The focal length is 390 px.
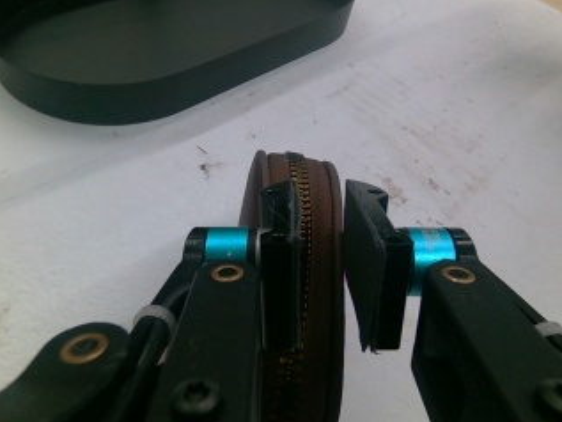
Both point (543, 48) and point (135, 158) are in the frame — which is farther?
point (543, 48)

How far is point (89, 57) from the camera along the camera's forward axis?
0.265 meters

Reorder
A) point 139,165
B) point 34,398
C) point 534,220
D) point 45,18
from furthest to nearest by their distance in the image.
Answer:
point 45,18 > point 534,220 > point 139,165 > point 34,398

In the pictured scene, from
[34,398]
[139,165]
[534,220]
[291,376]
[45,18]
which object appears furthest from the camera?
[45,18]

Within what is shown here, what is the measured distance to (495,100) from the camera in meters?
0.318

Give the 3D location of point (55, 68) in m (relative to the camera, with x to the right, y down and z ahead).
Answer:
(-0.147, -0.093, 0.253)

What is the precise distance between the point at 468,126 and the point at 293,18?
6.92 inches

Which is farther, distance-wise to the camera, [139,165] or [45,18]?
[45,18]

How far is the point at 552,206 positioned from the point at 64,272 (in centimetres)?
29.7

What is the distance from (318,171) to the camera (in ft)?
0.433

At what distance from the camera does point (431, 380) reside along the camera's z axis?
7.4 centimetres

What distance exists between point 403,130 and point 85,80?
0.218 meters

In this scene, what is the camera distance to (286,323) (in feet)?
0.277

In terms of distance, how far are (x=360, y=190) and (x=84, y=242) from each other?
0.474 ft

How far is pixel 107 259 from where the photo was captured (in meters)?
0.186

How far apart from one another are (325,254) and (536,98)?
32.5cm

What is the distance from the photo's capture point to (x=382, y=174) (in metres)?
0.247

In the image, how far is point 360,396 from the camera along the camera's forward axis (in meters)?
0.168

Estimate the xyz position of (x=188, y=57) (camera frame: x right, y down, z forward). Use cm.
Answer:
(-6.7, -11.2, 28.2)

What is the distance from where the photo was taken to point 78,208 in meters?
0.199

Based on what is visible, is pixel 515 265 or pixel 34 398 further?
pixel 515 265

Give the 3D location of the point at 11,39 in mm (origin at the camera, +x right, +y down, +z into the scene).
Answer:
(-181, -115, 259)

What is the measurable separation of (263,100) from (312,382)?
211 mm
